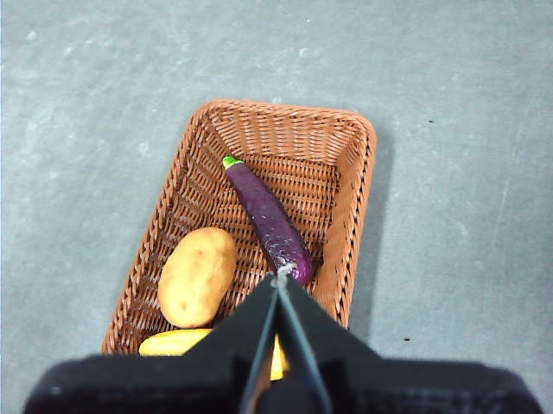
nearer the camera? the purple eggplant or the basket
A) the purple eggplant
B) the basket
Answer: A
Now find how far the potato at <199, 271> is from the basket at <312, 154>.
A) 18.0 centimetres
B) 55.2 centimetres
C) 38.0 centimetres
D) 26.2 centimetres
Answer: A
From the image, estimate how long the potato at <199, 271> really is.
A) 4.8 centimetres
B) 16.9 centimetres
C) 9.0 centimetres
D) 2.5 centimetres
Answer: C
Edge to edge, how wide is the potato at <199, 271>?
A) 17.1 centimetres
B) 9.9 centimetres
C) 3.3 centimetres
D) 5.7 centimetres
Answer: D
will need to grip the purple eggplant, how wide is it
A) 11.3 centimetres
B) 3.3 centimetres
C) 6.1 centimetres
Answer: B
